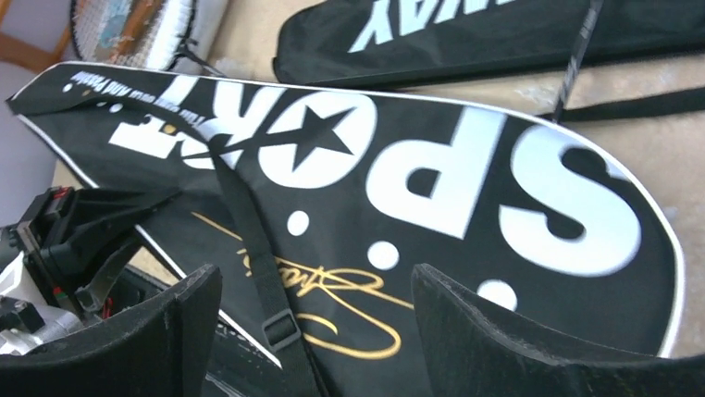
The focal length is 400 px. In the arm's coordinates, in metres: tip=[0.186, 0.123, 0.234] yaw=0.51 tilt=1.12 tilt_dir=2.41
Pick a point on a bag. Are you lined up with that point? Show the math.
Bag: pixel (346, 185)
Going straight down, the gripper lands at: (466, 275)
Offset right in the image ≈ -0.056 m
Offset up in the image ≈ 0.063 m
Image right, in the arm's axes = (cos(yaw), sin(yaw)) = (cos(0.51), sin(0.51)) = (0.873, 0.488)
Image up, in the arm's axes = (-sin(yaw), cos(yaw)) = (-0.488, 0.873)
Move = offset right * image right + offset up * image up = -0.056 * (0.873, 0.488) + 0.063 * (-0.488, 0.873) = (-0.080, 0.028) m
Goal = tip + move = (0.186, 0.123) + (-0.080, 0.028) = (0.106, 0.151) m
Distance to move = sqrt((-0.080)^2 + 0.028^2) = 0.085 m
Lined up (within 0.02 m)? 0.085 >= 0.02, so no
